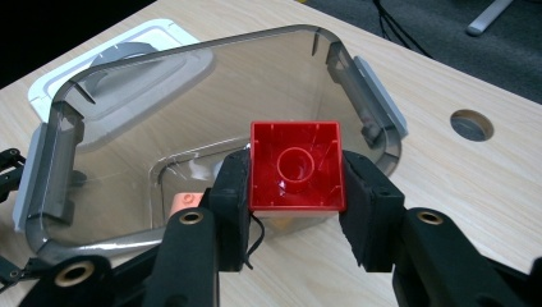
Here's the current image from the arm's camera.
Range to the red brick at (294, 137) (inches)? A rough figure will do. About 4 inches from the camera.
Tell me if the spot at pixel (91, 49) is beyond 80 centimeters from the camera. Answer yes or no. No
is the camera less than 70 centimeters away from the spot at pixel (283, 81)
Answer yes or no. Yes
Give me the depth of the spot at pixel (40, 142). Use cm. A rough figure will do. Its depth is about 20 centimeters.
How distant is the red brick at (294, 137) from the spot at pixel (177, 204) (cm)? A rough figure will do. Best guess: 21 centimeters.
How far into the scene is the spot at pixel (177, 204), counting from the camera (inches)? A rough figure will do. The camera is 11 inches from the spot at pixel (177, 204).
